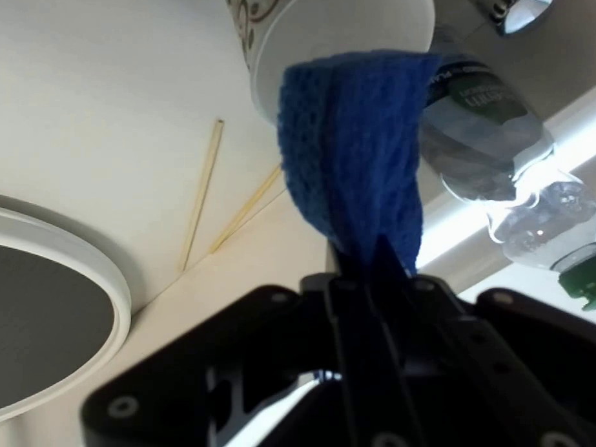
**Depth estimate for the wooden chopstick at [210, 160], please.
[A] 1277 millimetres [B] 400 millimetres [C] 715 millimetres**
B

